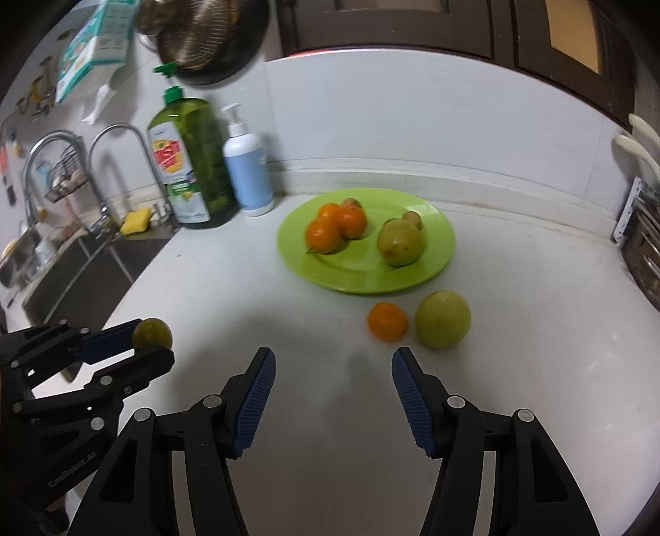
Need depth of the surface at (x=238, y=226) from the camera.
38.3 cm
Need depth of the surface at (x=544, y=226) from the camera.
32.7 cm
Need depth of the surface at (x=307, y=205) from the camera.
36.4 cm
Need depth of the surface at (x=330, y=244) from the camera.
28.3 cm
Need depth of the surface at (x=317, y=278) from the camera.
25.8 cm
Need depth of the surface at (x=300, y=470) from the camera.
14.7 cm
